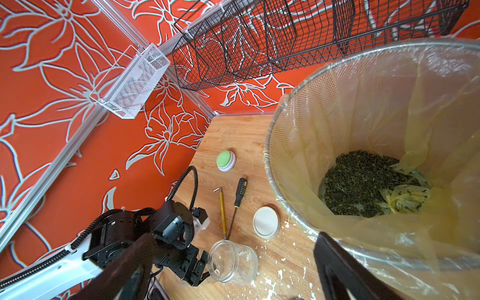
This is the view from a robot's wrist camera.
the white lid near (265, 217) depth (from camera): 0.49 metres.
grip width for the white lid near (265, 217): 0.08 metres.
